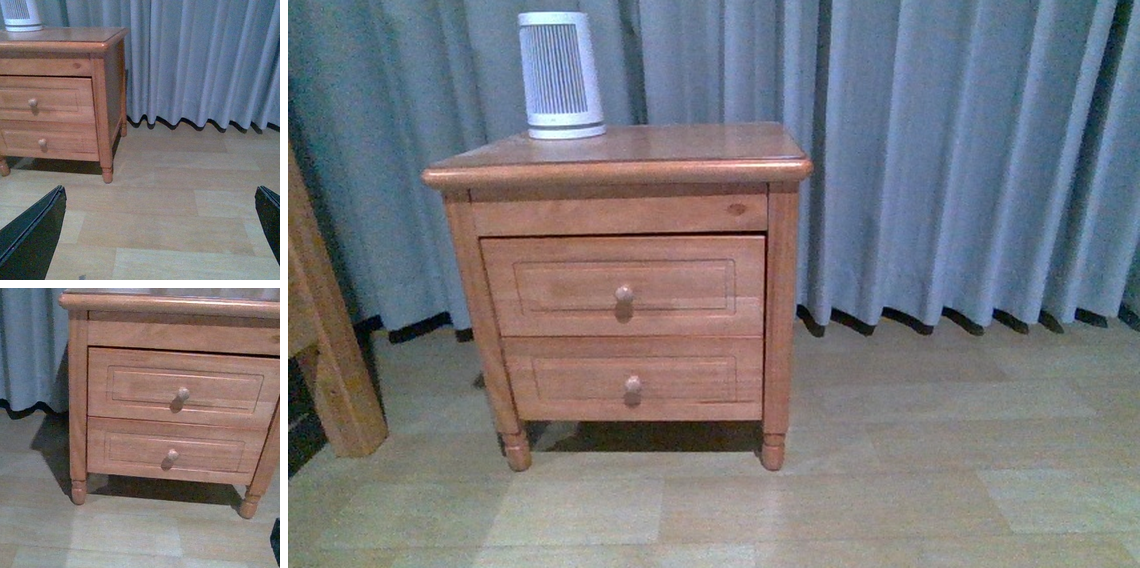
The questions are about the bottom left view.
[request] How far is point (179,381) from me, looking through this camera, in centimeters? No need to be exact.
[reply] 69 centimeters
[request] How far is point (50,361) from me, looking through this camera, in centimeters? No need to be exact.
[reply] 111 centimeters
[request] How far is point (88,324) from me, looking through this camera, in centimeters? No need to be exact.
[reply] 62 centimeters
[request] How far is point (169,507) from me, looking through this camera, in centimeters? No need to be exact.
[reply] 87 centimeters
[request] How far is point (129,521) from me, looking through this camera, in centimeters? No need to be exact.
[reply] 81 centimeters
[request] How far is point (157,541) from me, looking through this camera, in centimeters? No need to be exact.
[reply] 76 centimeters
